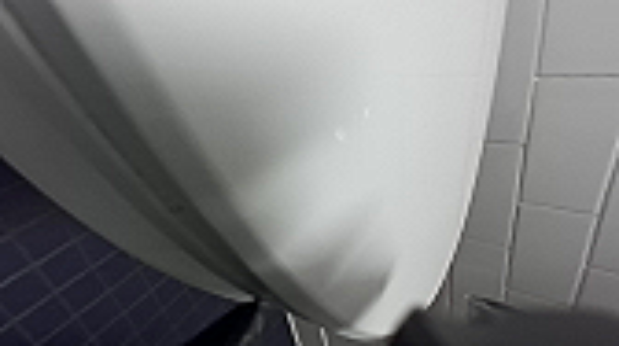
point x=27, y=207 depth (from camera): 41.7 centimeters
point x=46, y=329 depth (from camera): 44.9 centimeters
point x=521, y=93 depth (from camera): 35.9 centimeters
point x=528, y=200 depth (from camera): 40.9 centimeters
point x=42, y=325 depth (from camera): 44.5 centimeters
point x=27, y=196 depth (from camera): 41.6 centimeters
